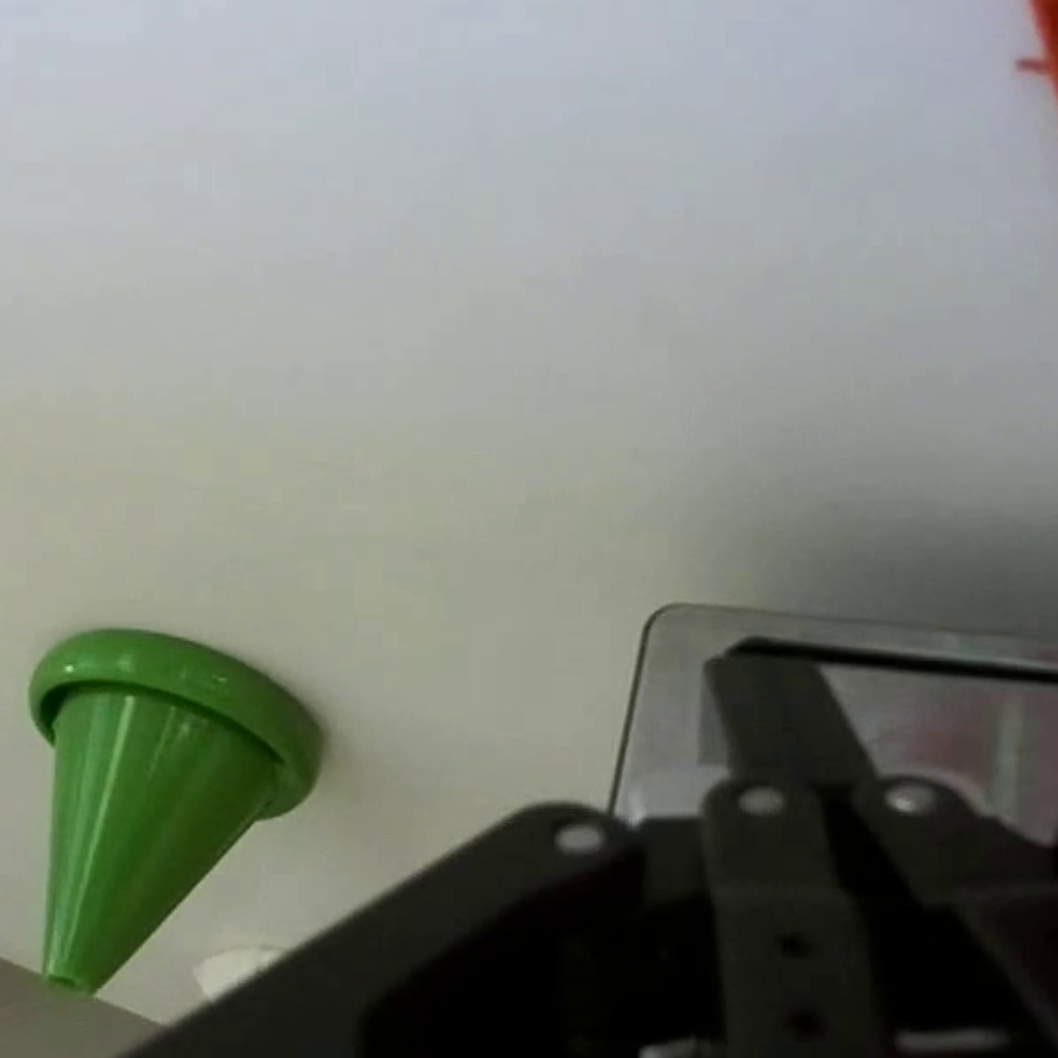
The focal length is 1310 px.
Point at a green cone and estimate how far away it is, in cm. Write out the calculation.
Location: (180, 732)
Edge pixels: (30, 688), (204, 874)
Size in pixels = √((204 - 30)² + (874 - 688)²) = 255 px
Real size ≈ 5.9 cm
Distance = focal length × real size / size in pixels = 1310 × 5.9 / 255 = 30.3 cm
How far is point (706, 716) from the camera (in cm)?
17.1
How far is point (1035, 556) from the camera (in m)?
0.21
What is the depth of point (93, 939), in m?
0.28
